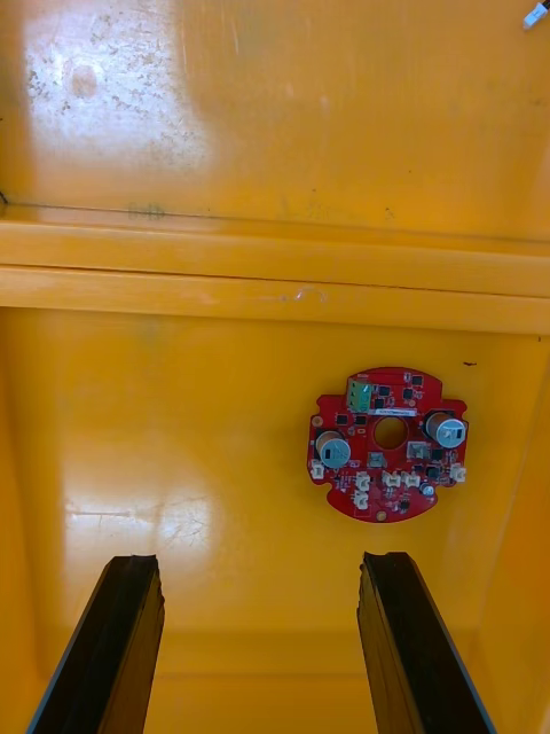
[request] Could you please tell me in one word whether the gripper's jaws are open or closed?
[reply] Open
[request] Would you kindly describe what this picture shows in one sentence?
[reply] A gripper's two dark jaws reach over a yellow-orange container with a red circuit board lying inside it, to the right.
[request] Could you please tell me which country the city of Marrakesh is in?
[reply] Marrakesh is in Morocco.
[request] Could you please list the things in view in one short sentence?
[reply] I can see a red circuit board, yellow-orange bin compartments, two dark gripper jaws and a small whitish item at the top right corner.
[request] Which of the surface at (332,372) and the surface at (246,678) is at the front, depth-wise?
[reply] surface at (332,372)
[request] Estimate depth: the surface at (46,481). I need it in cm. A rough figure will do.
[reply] 26
